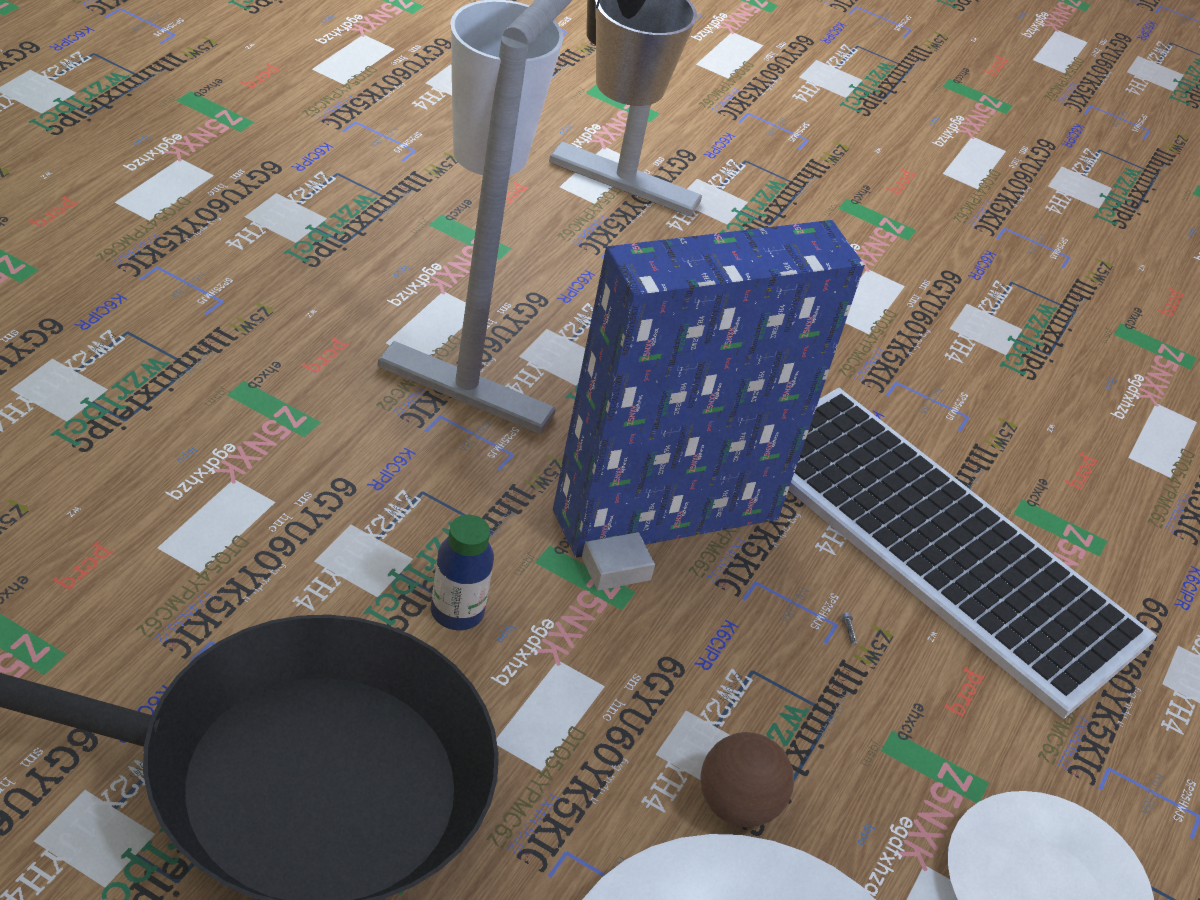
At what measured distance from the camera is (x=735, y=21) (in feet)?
6.680

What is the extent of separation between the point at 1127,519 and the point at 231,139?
0.939 m

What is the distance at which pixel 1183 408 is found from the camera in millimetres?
1652

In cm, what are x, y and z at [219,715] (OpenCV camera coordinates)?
(-27.2, 19.0, 122.3)

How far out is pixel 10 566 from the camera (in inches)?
50.94

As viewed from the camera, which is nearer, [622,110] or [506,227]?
[506,227]

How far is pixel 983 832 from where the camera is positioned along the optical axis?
49.14 inches

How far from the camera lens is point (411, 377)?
1503 mm

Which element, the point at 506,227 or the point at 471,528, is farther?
the point at 506,227

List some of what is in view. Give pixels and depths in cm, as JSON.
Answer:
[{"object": "bolt", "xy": [847, 621], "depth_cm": 137.9}, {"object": "pan", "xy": [306, 757], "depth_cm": 121.1}]

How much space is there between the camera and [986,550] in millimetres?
1447

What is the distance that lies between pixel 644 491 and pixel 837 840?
310 millimetres

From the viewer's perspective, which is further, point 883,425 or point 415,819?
point 883,425

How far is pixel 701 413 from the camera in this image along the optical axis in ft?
4.319

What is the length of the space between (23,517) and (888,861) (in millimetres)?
707

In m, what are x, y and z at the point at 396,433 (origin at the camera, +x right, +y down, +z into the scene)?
(-0.174, -0.014, 1.459)

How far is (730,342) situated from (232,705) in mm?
449

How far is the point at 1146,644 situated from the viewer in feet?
4.614
